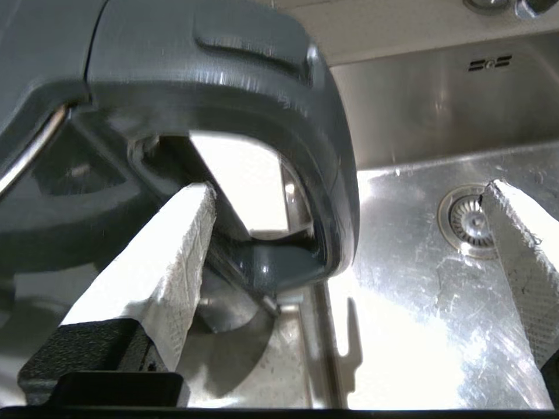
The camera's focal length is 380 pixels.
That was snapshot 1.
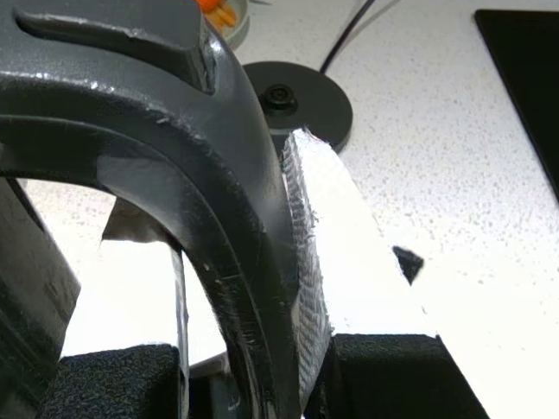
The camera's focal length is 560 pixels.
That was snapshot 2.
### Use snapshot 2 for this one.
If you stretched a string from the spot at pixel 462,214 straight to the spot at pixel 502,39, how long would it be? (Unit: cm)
~26.8 cm

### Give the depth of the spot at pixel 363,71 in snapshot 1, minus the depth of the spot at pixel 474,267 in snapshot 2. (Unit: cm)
-7.0 cm

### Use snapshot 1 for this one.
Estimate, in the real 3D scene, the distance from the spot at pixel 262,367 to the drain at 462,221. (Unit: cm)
~37.9 cm

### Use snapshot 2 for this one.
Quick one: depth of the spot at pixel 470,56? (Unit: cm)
~64.2 cm

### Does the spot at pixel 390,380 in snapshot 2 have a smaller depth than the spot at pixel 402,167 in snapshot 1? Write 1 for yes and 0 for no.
1

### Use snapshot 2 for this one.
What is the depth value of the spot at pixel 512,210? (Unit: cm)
~50.9 cm

